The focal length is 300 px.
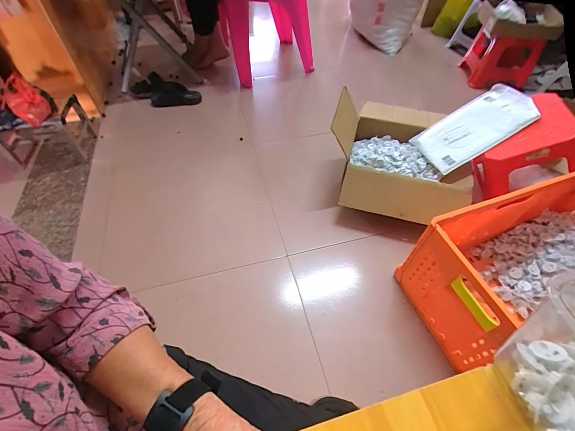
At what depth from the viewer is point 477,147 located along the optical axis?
966 millimetres

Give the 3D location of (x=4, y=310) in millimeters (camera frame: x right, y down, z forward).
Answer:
(-221, 75, 232)

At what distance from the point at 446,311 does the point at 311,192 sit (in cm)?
77.3

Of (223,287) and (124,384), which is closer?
(124,384)

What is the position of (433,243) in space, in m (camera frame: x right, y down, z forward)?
(0.359, 0.068, 0.723)

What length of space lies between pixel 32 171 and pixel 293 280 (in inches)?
55.13

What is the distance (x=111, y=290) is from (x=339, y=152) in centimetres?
115.4

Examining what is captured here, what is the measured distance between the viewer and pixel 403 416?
300 mm

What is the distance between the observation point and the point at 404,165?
105.3 centimetres

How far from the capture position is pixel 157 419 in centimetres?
26.4

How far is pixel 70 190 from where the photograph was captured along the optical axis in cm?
124.3

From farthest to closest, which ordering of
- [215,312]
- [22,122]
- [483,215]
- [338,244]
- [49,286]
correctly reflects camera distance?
[22,122]
[338,244]
[215,312]
[483,215]
[49,286]

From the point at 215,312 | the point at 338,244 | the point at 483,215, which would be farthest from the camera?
the point at 338,244

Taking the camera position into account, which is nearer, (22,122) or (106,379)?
(106,379)

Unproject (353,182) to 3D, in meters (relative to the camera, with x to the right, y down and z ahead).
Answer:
(0.229, -0.114, 1.023)

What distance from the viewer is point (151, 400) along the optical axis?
27.6 cm

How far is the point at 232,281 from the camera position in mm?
944

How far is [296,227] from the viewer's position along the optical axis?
1.158 m

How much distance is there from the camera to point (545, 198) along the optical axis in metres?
0.912

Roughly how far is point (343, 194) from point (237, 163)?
0.521 meters

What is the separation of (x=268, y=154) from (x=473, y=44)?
135.5cm

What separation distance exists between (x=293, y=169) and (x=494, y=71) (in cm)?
114.1

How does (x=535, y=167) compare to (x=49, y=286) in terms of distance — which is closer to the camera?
(x=49, y=286)
